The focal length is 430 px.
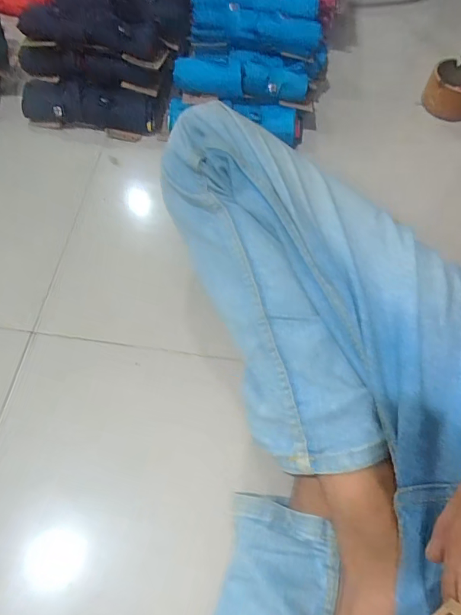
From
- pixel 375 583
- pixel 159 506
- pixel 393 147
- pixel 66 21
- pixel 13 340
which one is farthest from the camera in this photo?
pixel 393 147

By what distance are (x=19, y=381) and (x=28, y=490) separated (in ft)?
0.358

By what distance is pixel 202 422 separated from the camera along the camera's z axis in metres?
0.454

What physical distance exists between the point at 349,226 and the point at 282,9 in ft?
1.446

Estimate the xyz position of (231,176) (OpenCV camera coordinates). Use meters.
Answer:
(0.001, -0.119, 0.394)

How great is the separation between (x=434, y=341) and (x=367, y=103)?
508 millimetres

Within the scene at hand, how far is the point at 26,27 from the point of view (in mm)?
620

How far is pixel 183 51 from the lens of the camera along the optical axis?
65.2cm

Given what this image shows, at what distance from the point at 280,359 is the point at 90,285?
0.259 m

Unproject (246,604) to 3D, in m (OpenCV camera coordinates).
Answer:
(0.012, 0.226, 0.330)

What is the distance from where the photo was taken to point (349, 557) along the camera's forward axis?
31.6 cm

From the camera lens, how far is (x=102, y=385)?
1.509 ft

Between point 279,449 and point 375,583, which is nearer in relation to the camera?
point 375,583

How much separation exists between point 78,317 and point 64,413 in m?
0.106

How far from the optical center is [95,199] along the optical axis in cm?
58.3

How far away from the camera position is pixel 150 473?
44.0 centimetres

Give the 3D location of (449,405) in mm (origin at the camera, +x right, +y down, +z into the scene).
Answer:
(164, 74, 326)

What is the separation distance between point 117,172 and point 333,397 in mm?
437

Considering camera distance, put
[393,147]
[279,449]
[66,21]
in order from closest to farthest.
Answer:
[279,449], [66,21], [393,147]

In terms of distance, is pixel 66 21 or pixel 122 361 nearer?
pixel 122 361

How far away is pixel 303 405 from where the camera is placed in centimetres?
35.3

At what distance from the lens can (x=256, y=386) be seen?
392mm
